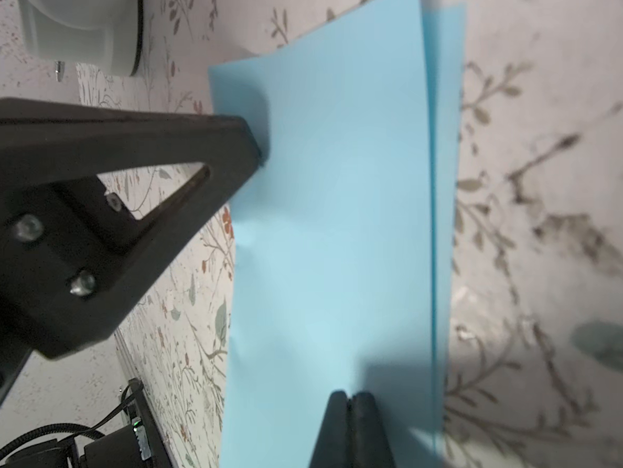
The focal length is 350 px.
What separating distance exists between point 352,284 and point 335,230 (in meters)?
0.01

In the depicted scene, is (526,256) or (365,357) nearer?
(526,256)

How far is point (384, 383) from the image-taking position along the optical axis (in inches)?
3.43

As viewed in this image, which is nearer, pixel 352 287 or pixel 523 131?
pixel 523 131

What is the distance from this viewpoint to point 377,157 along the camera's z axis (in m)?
0.08

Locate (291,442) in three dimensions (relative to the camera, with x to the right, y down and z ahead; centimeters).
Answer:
(-0.6, 7.1, 13.5)

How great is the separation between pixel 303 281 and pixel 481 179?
6.5 centimetres

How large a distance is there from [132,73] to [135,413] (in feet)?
1.32

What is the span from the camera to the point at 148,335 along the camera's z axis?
1.298 feet

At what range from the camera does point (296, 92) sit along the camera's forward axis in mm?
97

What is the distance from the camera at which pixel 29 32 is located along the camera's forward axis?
21.1cm

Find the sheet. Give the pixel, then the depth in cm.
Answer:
[333, 205], 9.1 cm

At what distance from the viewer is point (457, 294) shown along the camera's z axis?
0.219 feet

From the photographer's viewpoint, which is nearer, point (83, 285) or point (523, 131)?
point (523, 131)

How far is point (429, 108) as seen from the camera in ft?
0.21

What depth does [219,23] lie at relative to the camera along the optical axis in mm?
133

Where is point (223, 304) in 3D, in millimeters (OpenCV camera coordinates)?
(-43, 33, 185)

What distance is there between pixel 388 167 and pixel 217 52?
10.0 cm
